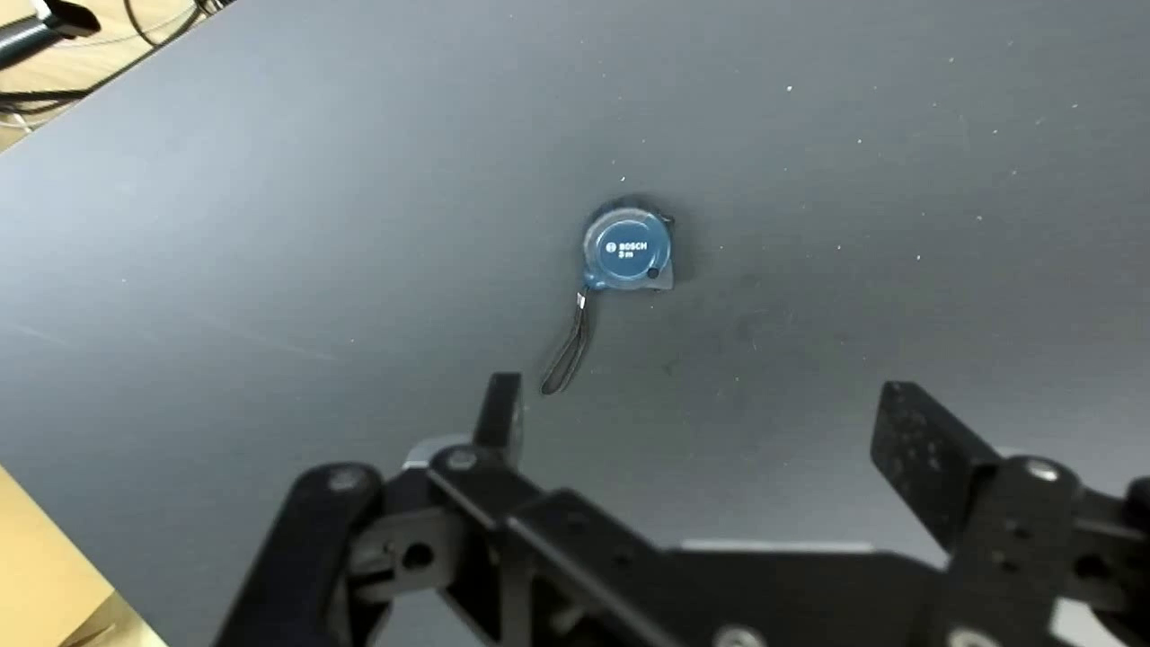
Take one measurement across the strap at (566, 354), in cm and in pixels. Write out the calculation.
Real size: about 8.1 cm
Endpoints: (551, 394), (589, 300)
Apparent size = sqrt((589 - 551)^2 + (394 - 300)^2) = 101 px
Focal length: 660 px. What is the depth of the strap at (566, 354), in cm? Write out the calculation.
Distance from the camera = focal length * real size / apparent size = 660 * 8.1 / 101 = 52.9 cm
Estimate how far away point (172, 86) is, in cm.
44.5
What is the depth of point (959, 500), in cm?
12.7
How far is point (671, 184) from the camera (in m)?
0.455
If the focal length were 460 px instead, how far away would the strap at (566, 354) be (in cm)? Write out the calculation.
Distance from the camera = focal length * real size / apparent size = 460 * 8.1 / 101 = 36.9 cm
